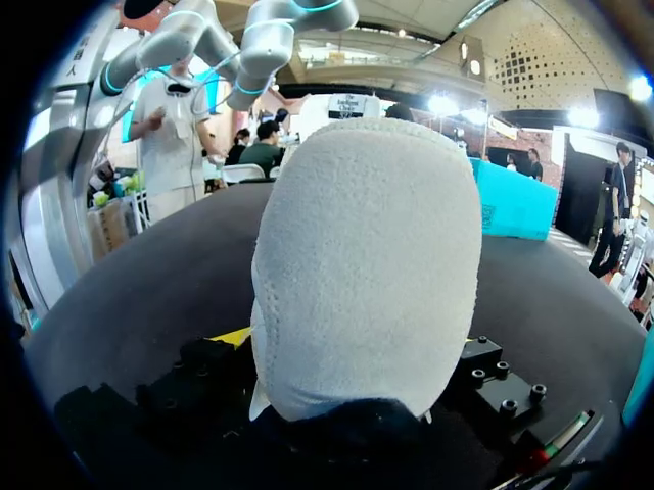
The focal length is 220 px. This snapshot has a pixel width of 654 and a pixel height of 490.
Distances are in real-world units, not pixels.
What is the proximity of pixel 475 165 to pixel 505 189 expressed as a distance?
8.2 cm

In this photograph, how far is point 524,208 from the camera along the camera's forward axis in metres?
0.33

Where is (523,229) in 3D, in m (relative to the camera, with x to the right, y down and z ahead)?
(0.410, -0.049, 0.354)

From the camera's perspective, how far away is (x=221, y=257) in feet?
0.75

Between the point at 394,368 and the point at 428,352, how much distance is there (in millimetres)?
11

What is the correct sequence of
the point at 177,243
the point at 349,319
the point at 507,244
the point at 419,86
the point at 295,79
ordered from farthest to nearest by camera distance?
the point at 295,79
the point at 419,86
the point at 507,244
the point at 177,243
the point at 349,319

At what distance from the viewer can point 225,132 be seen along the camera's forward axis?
3.26m

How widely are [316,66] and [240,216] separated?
703.7 cm

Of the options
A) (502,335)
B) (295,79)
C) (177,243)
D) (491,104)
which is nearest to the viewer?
(502,335)

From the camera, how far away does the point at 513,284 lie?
20.2 centimetres

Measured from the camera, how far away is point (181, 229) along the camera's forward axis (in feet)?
1.02

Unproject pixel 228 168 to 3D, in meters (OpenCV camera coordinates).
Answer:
(-0.954, -0.694, 1.544)

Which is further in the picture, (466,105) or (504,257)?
(466,105)

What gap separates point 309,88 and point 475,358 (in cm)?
713.2

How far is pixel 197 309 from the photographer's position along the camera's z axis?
0.483 feet

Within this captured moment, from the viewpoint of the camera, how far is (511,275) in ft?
0.72

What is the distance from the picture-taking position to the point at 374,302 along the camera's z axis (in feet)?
0.17

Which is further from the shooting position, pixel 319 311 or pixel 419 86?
pixel 419 86

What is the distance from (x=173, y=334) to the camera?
118 millimetres

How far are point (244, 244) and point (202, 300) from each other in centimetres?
11.9

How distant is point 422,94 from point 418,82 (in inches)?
16.36

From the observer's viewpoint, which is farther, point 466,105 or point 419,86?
point 419,86

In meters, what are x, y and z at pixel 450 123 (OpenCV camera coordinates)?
(2.948, -3.480, 4.542)
